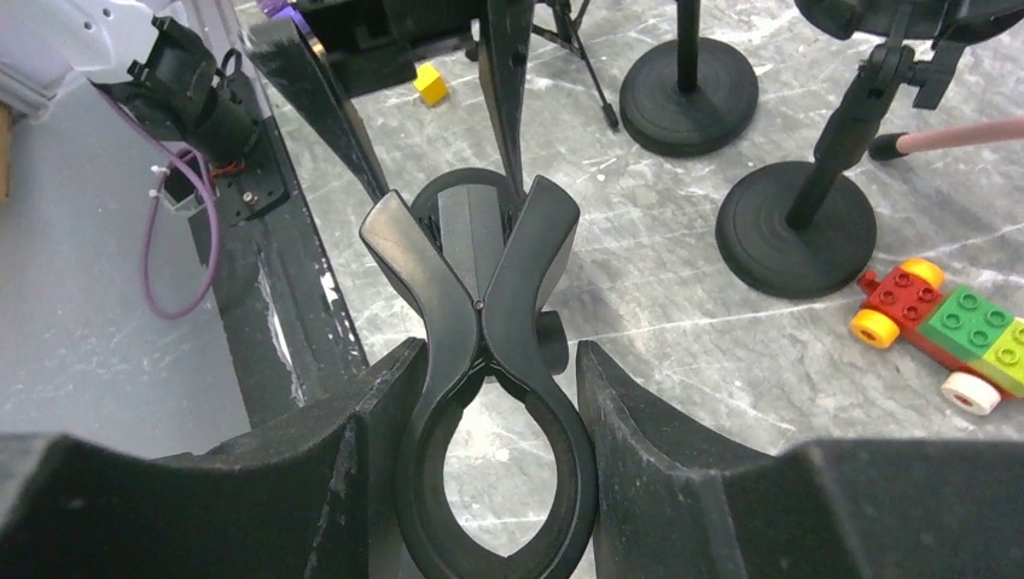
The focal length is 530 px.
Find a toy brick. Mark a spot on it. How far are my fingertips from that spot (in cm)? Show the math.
Where the fingertips would meet: at (501, 353), depth ≈ 14.9 cm
Toy brick: at (965, 326), depth ≈ 31.1 cm
Forward = object depth − fingertip depth = 31.1 − 14.9 = 16.2 cm
Right of the fingertips ≈ 27.2 cm
Down from the fingertips ≈ 0.5 cm
Distance = √(forward² + right² + down²) = √(16.2² + 27.2² + 0.5²) = 31.7 cm
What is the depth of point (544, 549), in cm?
10.7
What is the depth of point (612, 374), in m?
0.113
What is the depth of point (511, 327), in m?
0.123
